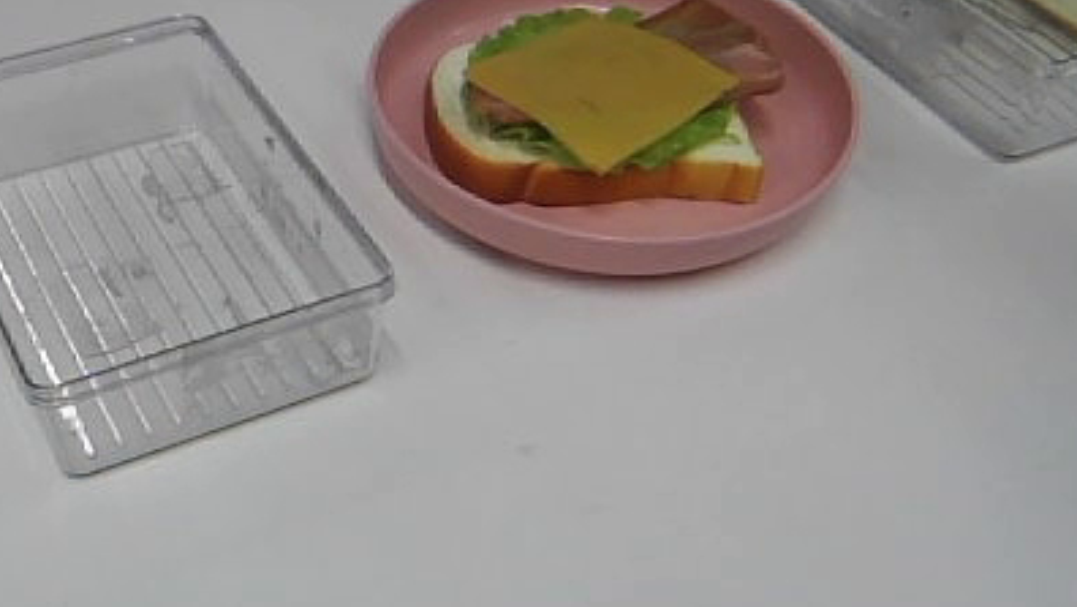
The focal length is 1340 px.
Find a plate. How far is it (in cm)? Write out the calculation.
Position in the image: (803, 126)
Opposite edges: (373, 114), (858, 114)
Size in the image = 858 - 373 = 485 px
Physical size ≈ 20.3 cm
Depth = focal length × physical size / size in the image = 1340 × 20.3 / 485 = 56.1 cm
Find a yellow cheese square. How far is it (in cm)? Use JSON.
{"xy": [605, 85], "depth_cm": 56.4}
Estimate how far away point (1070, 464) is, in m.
0.482
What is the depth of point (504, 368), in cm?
50.8
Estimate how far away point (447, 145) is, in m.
0.570
